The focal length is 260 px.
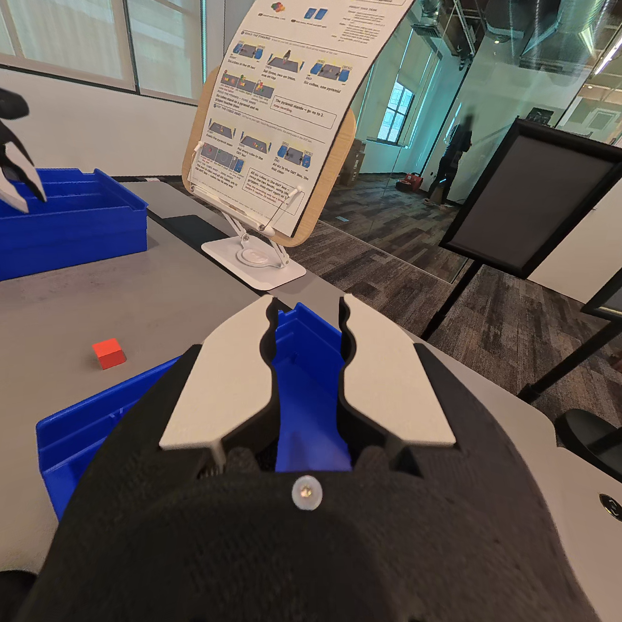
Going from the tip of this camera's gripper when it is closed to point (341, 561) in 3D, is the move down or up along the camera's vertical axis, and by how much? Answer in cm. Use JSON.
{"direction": "down", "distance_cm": 4.7}

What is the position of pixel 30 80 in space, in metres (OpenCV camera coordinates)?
(-2.066, -1.701, 1.925)

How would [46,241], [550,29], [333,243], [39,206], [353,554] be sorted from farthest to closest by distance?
[550,29], [333,243], [39,206], [46,241], [353,554]

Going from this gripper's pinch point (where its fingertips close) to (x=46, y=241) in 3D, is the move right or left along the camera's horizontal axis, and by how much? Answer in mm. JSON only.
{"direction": "left", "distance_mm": 422}

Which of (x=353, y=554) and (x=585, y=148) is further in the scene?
(x=585, y=148)

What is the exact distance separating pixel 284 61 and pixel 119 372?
0.541 metres

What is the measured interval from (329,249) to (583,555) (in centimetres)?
243.2

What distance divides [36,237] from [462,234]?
2.954 ft

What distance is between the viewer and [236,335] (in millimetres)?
98

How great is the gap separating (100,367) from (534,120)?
643.2 cm

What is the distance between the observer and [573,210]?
23.93 inches

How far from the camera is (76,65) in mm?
2085

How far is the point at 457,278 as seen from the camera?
108.58 inches

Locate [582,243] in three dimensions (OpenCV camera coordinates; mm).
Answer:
(2949, -738, 2837)

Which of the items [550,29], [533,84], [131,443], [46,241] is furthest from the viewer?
[533,84]

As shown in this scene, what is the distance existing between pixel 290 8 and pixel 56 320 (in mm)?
624

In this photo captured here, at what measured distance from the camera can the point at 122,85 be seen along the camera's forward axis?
2349 mm

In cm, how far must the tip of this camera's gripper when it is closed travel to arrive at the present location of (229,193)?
43.9

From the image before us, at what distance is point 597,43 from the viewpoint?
3843 millimetres

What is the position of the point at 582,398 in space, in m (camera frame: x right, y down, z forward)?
(1.731, 0.561, 1.665)

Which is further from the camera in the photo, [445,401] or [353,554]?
[445,401]

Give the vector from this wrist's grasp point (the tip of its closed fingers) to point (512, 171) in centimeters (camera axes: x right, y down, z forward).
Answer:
(47.2, -31.9, 46.3)

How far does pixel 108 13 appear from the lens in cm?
208.2

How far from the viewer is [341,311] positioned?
4.74 inches

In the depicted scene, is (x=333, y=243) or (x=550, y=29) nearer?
(x=333, y=243)

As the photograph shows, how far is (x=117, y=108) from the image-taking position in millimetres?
2388

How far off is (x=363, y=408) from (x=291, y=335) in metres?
0.323
